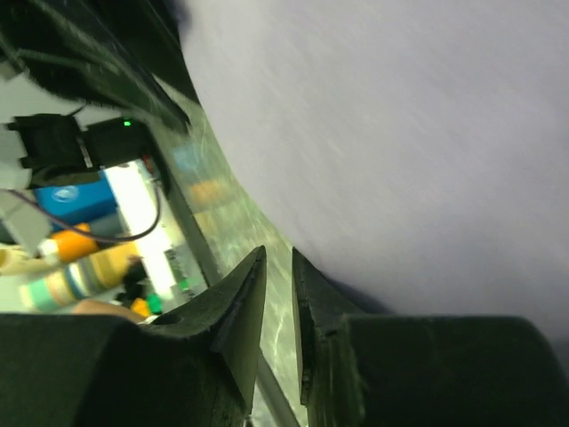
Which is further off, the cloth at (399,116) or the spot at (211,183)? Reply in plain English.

Of the cloth at (399,116) and the spot at (211,183), the one farther from the camera is the spot at (211,183).

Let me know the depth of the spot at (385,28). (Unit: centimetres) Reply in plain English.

The distance from the camera to the spot at (385,28) is 6.7 cm.

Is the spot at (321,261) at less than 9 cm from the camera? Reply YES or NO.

NO

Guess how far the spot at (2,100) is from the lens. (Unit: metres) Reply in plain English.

Relative to the camera, the spot at (2,100) sits at a depth of 0.610 m.

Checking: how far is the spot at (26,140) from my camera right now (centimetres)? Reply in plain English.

Looking through the camera, the spot at (26,140) is about 39.4 cm away.

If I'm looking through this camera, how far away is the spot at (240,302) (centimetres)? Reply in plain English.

From the lens, the spot at (240,302) is about 8.9 cm away.

